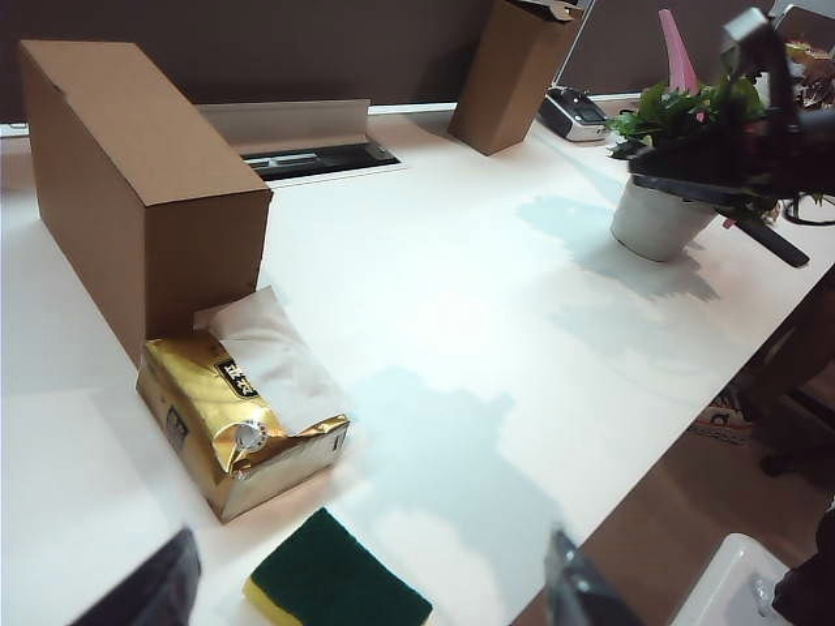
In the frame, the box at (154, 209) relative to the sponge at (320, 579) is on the left.
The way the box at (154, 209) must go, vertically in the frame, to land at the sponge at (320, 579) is down.
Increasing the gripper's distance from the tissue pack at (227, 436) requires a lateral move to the right.
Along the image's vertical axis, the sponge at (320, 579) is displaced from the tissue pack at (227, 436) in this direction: down.
